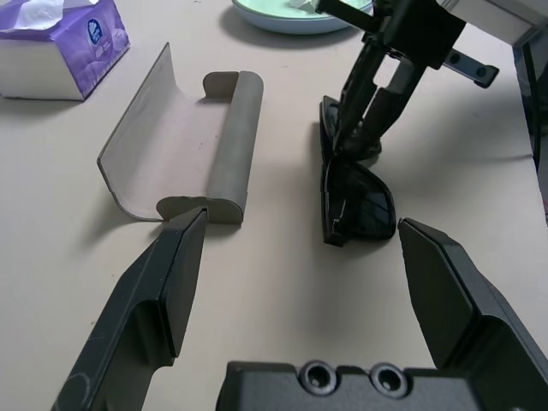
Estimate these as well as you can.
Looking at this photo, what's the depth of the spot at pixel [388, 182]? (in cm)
It's roughly 25.2 centimeters from the lens.
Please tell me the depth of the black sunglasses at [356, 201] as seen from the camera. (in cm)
It's roughly 22.1 centimeters from the lens.
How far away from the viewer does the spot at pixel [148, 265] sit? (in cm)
I'd say 8.9 centimeters.
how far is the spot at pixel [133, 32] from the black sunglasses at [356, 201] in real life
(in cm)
The distance is about 38.3 centimeters.
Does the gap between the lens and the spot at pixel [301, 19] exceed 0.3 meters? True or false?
True.
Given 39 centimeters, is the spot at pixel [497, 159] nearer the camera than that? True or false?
True.
